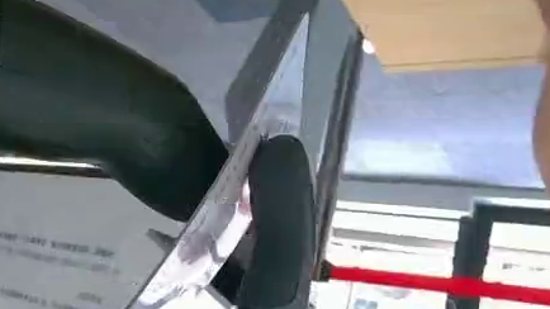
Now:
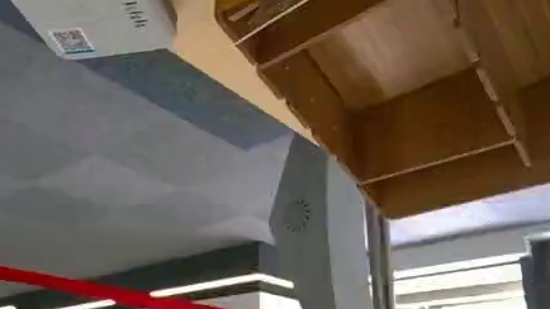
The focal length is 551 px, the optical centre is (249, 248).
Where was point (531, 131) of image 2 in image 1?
out of view
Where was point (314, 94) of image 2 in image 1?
out of view
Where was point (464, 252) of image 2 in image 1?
[410, 200]
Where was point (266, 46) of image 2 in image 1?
out of view
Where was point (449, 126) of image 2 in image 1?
out of view
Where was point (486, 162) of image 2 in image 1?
out of view
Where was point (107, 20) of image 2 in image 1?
out of view
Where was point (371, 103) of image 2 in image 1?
out of view
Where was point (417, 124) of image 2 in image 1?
out of view
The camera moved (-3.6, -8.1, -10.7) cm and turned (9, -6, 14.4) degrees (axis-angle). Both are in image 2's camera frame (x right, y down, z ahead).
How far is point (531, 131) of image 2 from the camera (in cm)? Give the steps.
Same point in image 1: out of view, so can't triangulate
Depth by eye ≈ 30.9 cm
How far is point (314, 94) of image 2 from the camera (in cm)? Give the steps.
Same point in image 1: out of view, so can't triangulate
Depth by eye ≈ 33.6 cm
